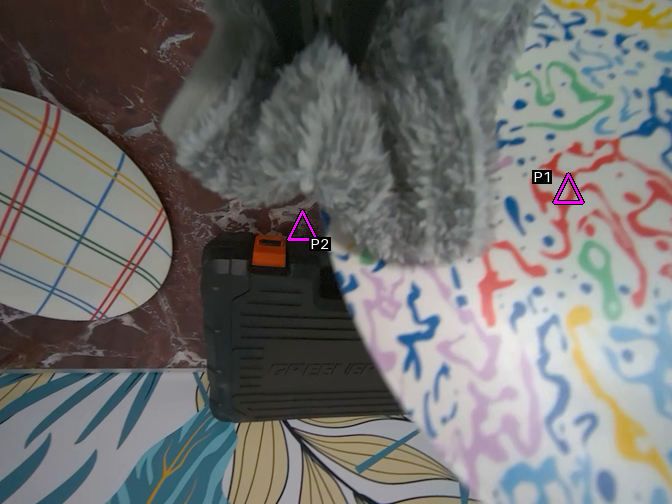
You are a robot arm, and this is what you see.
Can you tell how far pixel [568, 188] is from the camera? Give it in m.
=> 0.094
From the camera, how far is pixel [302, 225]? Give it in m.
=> 0.366
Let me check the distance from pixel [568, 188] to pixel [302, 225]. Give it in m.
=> 0.297
